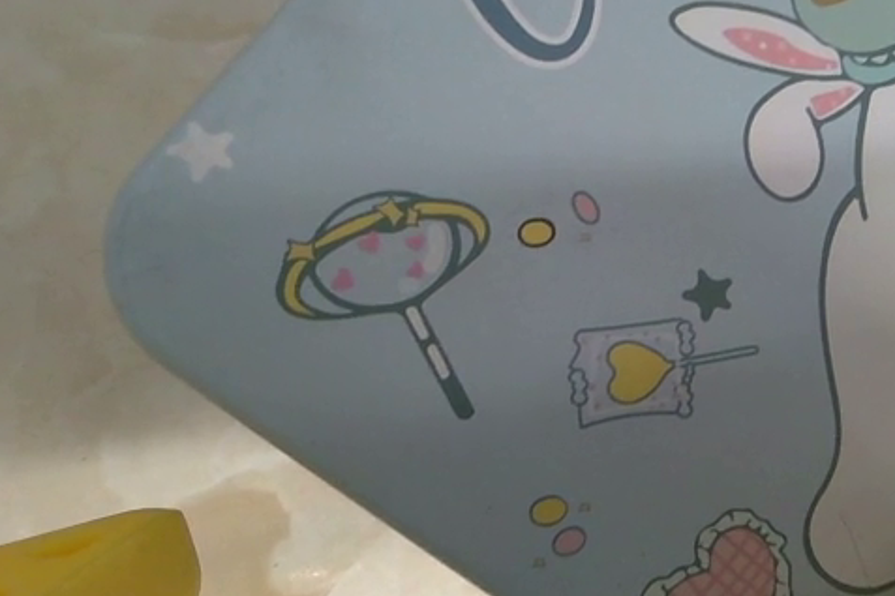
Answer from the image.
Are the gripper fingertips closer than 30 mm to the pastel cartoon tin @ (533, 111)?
nope
